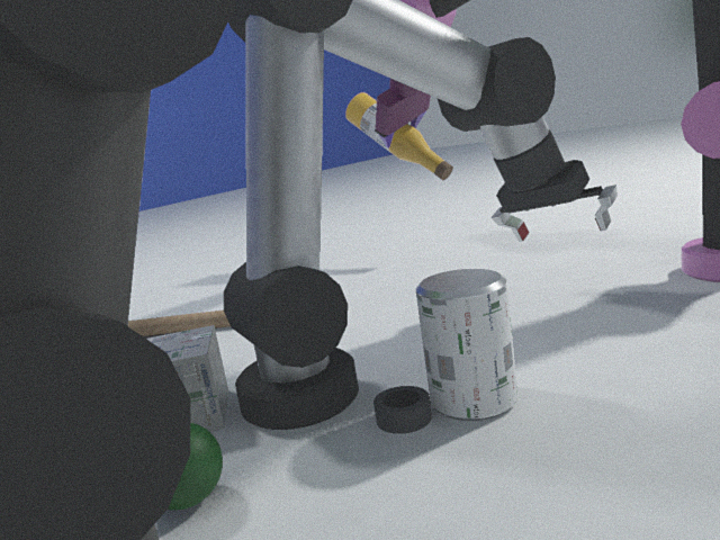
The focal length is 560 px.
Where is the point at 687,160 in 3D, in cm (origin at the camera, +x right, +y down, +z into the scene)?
(104.2, -34.9, 179.1)

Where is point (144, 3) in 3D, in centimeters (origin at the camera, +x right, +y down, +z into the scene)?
(-7.3, -9.0, 19.2)

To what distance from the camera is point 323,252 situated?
122.9cm

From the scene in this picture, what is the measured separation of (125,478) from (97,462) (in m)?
0.012

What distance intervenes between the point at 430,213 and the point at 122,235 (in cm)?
136.1

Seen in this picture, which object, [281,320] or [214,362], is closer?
[281,320]

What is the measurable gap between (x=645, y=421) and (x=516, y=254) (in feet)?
1.827

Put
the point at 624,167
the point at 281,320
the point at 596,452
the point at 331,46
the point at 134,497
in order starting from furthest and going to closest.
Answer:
the point at 624,167, the point at 331,46, the point at 281,320, the point at 596,452, the point at 134,497

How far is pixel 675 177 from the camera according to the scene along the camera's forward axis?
1502mm

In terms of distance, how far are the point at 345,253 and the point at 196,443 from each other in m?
0.814

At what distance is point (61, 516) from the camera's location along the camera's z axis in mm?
185

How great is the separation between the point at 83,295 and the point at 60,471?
0.195 feet

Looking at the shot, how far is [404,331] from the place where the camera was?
0.680 metres

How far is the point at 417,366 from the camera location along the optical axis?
576 mm

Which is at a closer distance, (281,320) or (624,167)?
(281,320)

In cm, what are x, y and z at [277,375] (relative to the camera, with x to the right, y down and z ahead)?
(-7.3, 9.3, 50.0)

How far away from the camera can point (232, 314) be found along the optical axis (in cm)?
51.3

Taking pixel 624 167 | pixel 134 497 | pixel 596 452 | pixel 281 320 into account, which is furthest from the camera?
pixel 624 167

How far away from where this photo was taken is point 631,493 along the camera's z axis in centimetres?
34.6

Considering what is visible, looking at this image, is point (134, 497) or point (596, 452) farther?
point (596, 452)

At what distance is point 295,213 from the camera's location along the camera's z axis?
18.71 inches

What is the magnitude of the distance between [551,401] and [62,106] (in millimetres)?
414

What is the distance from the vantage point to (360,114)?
3.402ft
